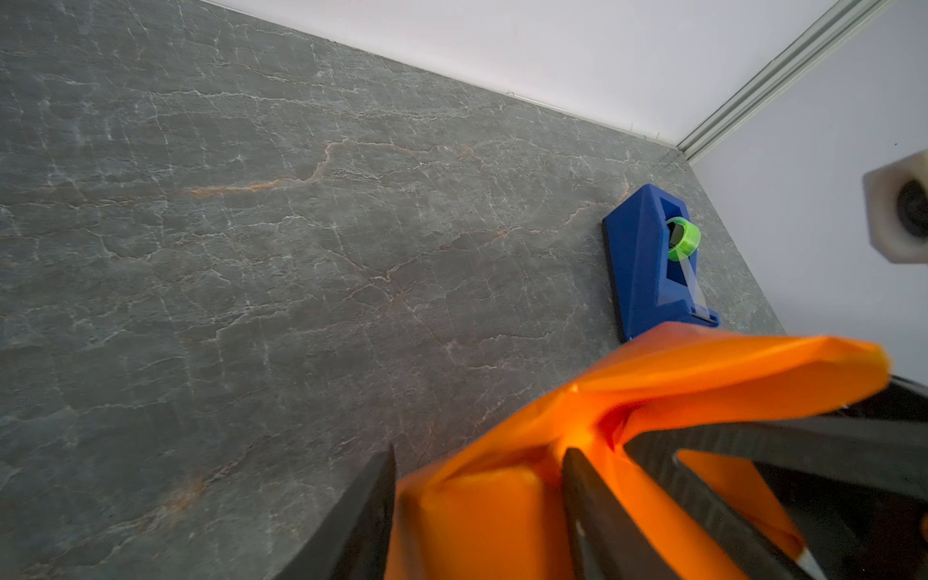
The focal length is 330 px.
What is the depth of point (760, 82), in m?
0.55
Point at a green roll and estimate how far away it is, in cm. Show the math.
Location: (684, 232)
Opposite edges: (682, 218), (685, 257)
Span in the image = √((685 − 682)² + (257 − 218)²) = 39 px
Physical span ≈ 3.6 cm
Distance = focal length × physical span ÷ span in the image = 330 × 3.6 ÷ 39 = 30.5 cm
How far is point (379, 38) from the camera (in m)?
0.35
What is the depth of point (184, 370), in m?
0.17
